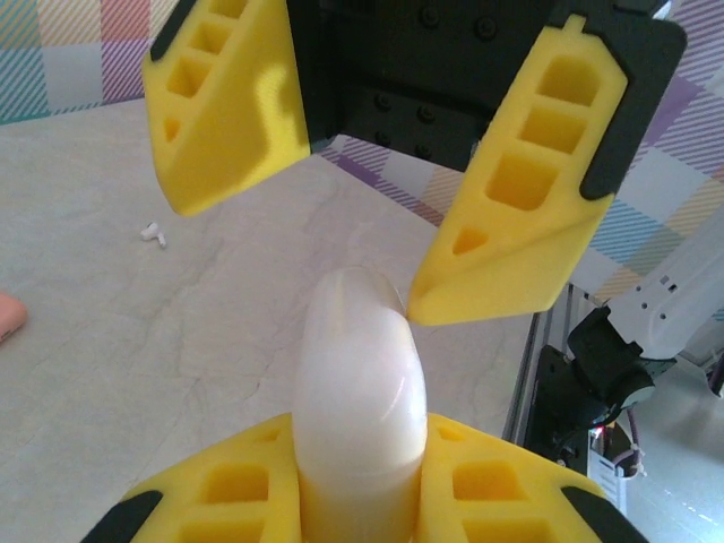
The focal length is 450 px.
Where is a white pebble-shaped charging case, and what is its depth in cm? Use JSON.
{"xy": [361, 385], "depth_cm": 6.2}
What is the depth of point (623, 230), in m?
0.708
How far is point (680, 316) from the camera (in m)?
0.390
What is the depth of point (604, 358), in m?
0.442
